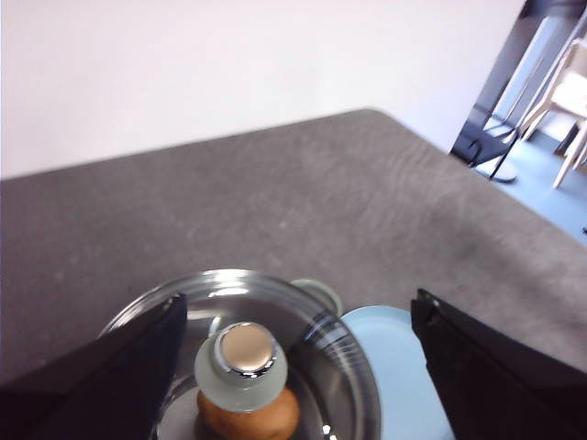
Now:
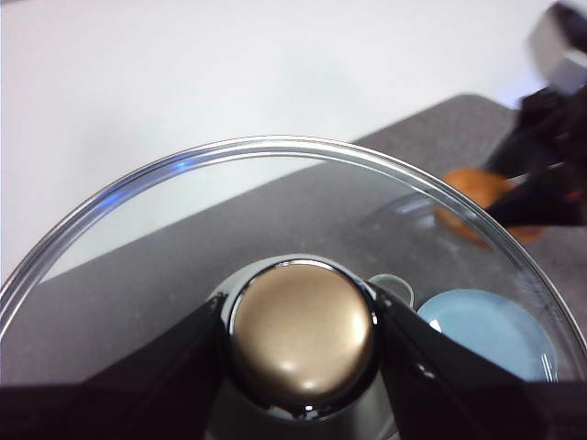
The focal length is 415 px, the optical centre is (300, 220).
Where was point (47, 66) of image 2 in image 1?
out of view
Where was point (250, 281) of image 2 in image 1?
moved
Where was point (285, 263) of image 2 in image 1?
moved
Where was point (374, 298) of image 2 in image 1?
on the gripper
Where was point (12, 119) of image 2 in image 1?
out of view
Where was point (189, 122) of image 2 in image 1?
[52, 36]
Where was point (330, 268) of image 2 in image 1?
moved
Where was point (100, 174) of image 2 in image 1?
out of view
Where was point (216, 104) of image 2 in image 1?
[97, 23]
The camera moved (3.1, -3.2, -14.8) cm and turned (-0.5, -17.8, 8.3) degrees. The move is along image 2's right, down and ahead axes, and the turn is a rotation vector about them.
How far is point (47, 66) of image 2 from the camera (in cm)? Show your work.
Same point in image 1: out of view, so can't triangulate
Estimated depth ≈ 62.3 cm
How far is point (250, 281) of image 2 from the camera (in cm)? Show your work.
Same point in image 1: it moved, so can't triangulate
Estimated depth ≈ 10.8 cm
